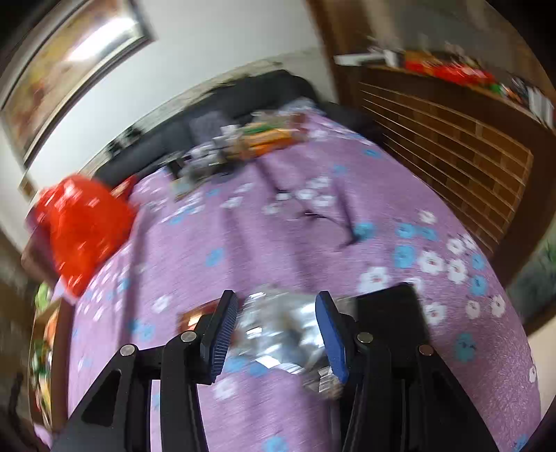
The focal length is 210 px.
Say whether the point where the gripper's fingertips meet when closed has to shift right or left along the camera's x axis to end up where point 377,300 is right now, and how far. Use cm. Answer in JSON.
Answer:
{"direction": "right", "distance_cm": 7.7}

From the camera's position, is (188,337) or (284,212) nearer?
(188,337)

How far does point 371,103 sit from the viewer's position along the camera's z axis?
0.896 metres

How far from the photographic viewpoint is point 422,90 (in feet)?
1.609

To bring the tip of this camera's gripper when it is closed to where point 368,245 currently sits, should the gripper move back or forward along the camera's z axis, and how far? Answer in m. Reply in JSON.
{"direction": "forward", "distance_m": 0.058}

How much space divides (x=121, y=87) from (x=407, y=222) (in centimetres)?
192.3

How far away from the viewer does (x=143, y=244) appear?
1.050 feet

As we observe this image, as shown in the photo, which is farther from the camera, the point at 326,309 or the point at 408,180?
the point at 408,180

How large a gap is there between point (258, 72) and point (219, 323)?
1.708 m

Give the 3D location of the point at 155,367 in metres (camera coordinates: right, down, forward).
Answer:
(-0.044, 0.047, 0.059)

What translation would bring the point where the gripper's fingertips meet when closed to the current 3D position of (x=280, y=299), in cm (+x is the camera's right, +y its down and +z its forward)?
(0.3, 0.8, 2.9)

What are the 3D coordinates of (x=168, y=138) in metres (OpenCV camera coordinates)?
(-0.728, -0.699, 1.219)

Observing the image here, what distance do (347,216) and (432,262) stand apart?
10.4 centimetres

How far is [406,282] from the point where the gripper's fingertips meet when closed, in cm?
10.8

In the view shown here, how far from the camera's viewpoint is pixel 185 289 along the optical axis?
9.14 inches

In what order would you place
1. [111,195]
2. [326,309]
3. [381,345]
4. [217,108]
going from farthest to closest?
[217,108] > [111,195] > [326,309] > [381,345]

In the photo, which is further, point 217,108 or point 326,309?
point 217,108

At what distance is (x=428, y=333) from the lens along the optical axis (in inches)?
4.43

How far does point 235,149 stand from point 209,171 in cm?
7.2

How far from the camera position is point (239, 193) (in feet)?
1.059

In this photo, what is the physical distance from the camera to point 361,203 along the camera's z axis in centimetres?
22.3

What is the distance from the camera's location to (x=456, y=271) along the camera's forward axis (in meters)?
0.133

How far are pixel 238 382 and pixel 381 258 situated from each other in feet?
0.535

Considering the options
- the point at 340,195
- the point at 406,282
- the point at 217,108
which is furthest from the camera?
the point at 217,108

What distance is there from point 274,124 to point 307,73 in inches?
55.75

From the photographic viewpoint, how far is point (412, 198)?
0.666 feet

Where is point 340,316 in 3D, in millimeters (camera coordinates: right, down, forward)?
(32, 37, 95)
